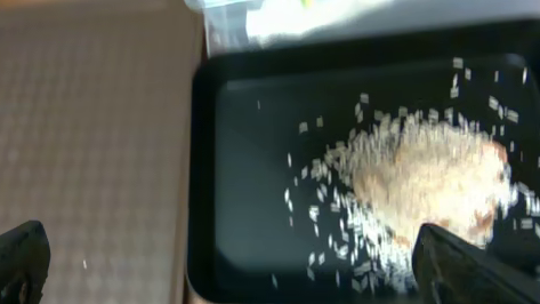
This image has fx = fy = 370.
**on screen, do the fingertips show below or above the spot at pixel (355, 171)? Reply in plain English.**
In the image, the fingertips are below the spot at pixel (355, 171).

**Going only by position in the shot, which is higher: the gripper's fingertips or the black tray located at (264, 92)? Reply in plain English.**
The black tray located at (264, 92) is higher in the shot.

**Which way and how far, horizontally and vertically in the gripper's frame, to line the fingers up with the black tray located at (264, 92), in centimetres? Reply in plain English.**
To line the gripper up with the black tray located at (264, 92) in its own frame, it should move 3.2 cm right and 4.1 cm down.

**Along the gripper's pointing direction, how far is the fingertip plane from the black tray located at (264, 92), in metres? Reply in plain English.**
The gripper's remaining advance to be level with the black tray located at (264, 92) is 0.232 m.

